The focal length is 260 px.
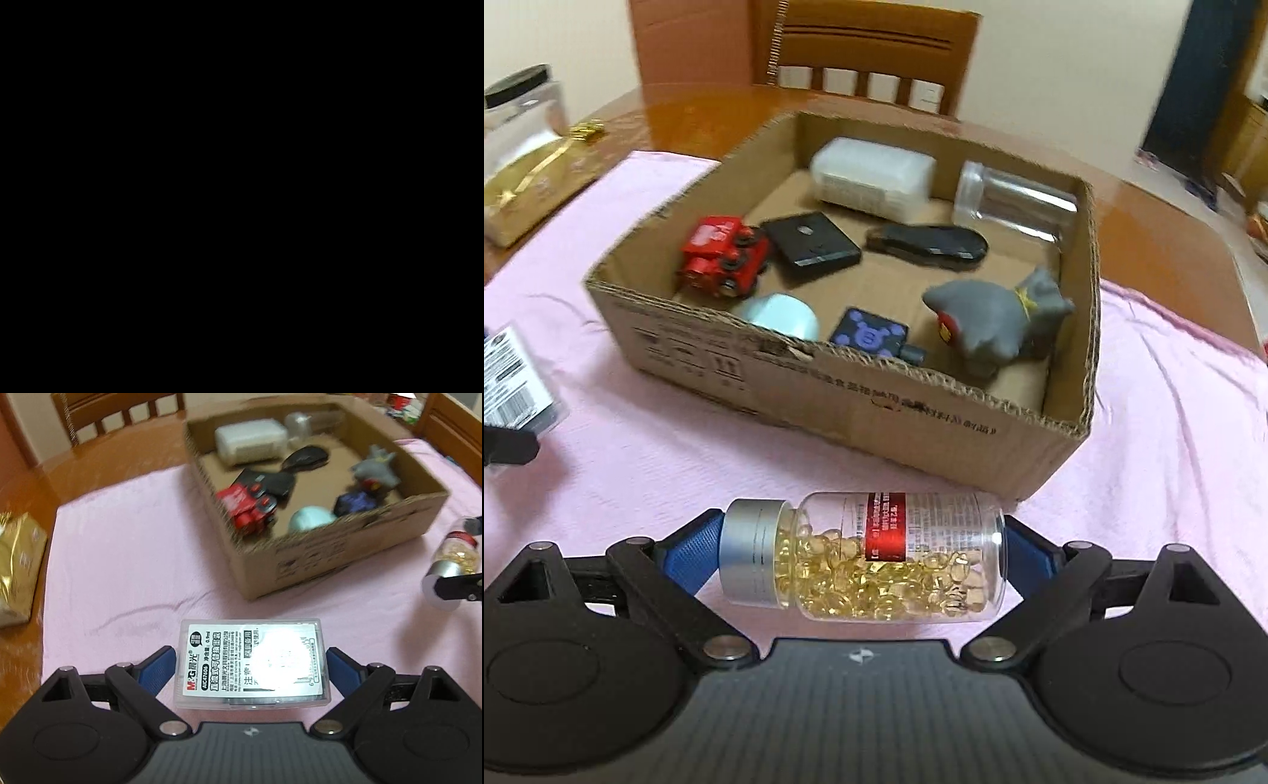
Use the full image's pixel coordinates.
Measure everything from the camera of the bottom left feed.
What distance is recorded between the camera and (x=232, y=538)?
0.181 metres

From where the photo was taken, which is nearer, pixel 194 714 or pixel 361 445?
pixel 194 714

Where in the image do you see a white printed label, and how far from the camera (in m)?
(252, 663), 0.138 m

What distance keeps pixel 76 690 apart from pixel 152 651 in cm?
15.1

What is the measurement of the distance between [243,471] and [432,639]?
0.932 ft

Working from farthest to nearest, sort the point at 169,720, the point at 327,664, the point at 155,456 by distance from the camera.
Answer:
the point at 155,456 → the point at 327,664 → the point at 169,720

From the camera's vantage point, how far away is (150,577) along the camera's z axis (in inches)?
10.13

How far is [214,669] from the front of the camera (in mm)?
137

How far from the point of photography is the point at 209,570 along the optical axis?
258mm

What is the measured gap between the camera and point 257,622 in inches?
5.96

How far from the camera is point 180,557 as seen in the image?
0.880ft

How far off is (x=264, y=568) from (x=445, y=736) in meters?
0.166

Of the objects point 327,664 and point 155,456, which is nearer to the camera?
point 327,664

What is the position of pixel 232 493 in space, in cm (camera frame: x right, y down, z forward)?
(-0.9, -9.4, 24.7)

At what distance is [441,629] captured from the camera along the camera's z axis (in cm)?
21.5

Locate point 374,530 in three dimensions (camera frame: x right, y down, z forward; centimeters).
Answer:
(11.9, -5.3, 21.1)

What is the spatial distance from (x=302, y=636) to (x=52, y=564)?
1.019 ft

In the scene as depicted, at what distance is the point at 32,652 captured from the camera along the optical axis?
21.9 cm
